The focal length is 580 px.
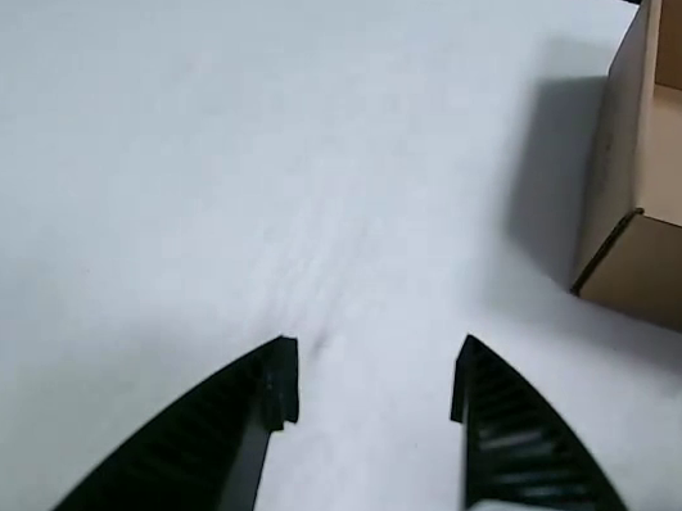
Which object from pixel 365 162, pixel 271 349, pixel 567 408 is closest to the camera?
pixel 271 349

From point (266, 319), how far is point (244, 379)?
0.097 meters

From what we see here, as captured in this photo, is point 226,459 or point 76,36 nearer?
point 226,459

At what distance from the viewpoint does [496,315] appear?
0.725ft

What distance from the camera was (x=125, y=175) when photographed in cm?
25.0

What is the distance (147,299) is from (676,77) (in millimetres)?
292

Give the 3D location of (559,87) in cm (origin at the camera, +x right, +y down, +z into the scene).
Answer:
(11.4, -8.8, 30.8)

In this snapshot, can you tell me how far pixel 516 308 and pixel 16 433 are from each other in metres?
0.179

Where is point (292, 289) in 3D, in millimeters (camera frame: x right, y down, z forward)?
(-19, 13, 221)

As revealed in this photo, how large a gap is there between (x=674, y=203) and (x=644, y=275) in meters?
0.079

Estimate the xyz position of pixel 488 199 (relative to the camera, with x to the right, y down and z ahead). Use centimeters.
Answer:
(6.5, -2.5, 25.7)

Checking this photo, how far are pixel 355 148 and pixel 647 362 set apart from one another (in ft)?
0.486

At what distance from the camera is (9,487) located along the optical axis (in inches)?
6.85

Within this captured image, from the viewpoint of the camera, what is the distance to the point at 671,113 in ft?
1.010

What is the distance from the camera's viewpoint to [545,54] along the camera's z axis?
1.070 feet

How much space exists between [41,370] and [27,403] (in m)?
0.012

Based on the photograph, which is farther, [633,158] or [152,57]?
[152,57]

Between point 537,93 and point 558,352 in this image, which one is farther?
point 537,93

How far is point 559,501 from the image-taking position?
8.2cm

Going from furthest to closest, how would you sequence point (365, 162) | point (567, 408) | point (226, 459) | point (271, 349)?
point (365, 162) > point (567, 408) > point (271, 349) > point (226, 459)

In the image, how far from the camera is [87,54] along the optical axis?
0.972ft

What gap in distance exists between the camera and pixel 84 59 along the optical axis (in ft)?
0.965

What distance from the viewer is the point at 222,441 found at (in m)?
0.097
